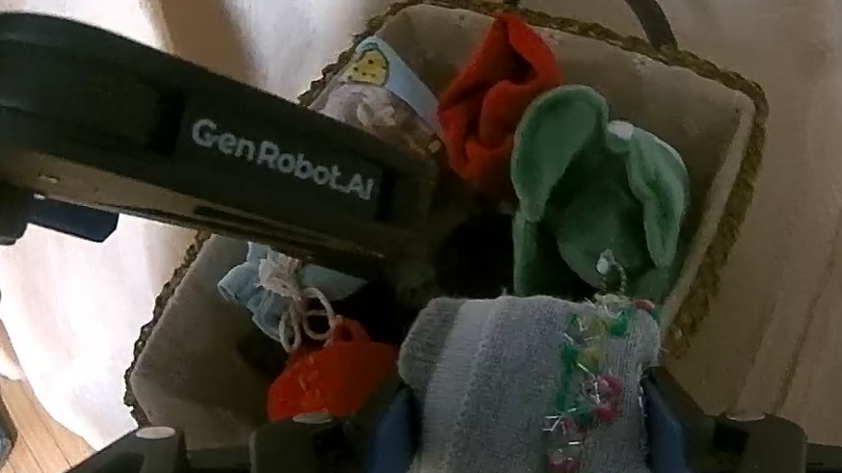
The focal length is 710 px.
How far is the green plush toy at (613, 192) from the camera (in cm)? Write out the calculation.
Actual span ~ 5.5 cm
Opposite edges: (516, 190), (688, 195)
Span in pixels = sqrt((688 - 516)**2 + (195 - 190)**2) = 172 px
Distance = focal length * actual span / span in pixels = 710 * 5.5 / 172 = 22.7 cm
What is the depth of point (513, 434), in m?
0.12
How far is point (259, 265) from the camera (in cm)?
24.8
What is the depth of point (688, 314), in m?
0.22
